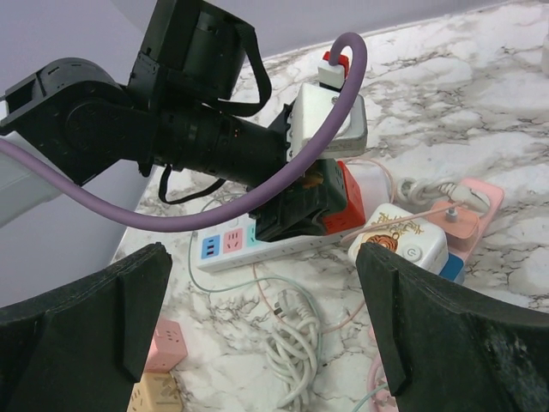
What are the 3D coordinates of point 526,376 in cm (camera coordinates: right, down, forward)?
(4.1, 2.8, 5.5)

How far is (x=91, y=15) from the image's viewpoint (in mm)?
699

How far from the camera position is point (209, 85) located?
0.247 metres

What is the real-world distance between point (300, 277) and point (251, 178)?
0.671 feet

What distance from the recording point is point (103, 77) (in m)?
0.216

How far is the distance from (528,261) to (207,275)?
1.385 ft

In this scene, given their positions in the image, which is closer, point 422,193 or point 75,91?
point 75,91

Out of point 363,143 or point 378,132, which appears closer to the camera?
point 363,143

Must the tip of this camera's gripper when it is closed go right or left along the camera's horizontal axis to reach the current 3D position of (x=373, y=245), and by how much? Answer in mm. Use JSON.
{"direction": "right", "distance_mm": 45}

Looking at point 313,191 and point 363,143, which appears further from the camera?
point 313,191

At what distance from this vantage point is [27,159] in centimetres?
19.5

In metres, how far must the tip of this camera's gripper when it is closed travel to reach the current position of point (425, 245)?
0.124

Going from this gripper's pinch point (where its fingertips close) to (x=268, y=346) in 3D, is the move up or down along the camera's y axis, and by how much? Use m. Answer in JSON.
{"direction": "down", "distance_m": 0.134}

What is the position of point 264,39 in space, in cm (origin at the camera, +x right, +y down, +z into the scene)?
(-2.5, -34.9, 69.8)

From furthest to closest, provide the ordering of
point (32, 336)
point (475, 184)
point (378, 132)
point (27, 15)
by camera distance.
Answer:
1. point (27, 15)
2. point (378, 132)
3. point (475, 184)
4. point (32, 336)

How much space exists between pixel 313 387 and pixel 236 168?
267mm

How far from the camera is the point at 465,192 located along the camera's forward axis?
0.321 m

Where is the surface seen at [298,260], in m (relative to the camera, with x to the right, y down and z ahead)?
(0.030, 0.072, 0.463)

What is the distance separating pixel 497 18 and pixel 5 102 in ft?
1.887

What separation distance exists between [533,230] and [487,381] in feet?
1.143

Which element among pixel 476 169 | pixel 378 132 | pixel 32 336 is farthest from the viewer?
pixel 378 132

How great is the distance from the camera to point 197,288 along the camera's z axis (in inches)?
21.24

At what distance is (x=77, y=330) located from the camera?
0.266ft

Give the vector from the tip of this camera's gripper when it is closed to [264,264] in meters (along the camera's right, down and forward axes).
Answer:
(-0.012, 0.063, 0.343)

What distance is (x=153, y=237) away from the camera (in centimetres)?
66.1

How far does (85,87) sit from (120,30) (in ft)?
2.226

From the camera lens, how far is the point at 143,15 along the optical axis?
742 mm
